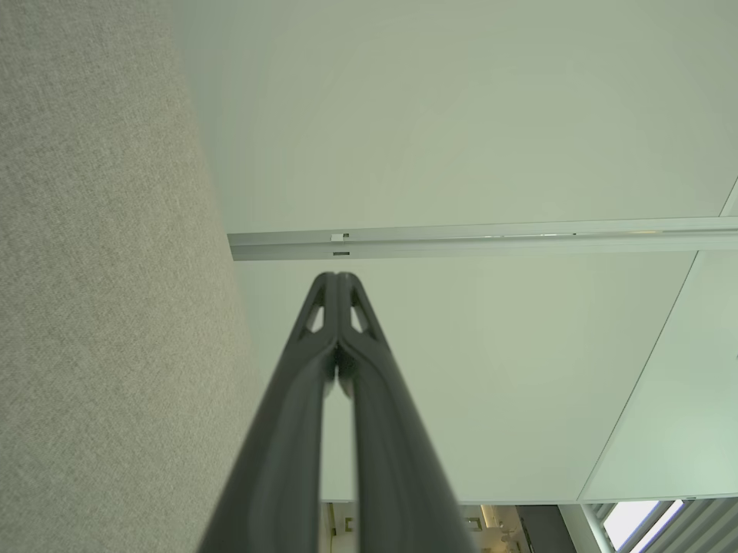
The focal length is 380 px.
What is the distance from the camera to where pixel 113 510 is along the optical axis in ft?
0.655

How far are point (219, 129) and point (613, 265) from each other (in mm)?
819

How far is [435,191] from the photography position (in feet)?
2.368

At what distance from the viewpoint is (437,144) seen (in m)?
0.670

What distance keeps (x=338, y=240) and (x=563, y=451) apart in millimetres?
901

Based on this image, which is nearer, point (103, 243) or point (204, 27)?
point (103, 243)

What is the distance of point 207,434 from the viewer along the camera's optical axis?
0.335 m

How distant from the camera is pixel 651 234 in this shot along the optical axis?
78.3cm

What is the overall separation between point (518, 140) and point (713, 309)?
60.9 centimetres

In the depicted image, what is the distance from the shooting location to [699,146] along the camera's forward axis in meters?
0.704

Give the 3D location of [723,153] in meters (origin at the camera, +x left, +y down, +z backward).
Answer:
(-0.642, -0.223, -0.716)

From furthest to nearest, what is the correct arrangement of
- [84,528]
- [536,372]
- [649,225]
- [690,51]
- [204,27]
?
[536,372], [649,225], [690,51], [204,27], [84,528]

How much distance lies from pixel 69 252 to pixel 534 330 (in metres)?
0.908

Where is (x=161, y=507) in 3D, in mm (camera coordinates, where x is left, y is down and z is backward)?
(147, 167, -251)

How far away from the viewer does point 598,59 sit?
2.012 ft

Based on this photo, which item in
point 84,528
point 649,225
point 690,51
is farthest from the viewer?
point 649,225

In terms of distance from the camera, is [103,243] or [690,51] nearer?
[103,243]

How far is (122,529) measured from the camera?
0.208m

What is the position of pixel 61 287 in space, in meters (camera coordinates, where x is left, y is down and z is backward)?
(0.150, 0.006, -0.163)

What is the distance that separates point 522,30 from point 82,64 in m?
0.619

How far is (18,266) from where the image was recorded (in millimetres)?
140

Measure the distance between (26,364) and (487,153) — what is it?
0.700 metres

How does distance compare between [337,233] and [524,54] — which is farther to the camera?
[337,233]
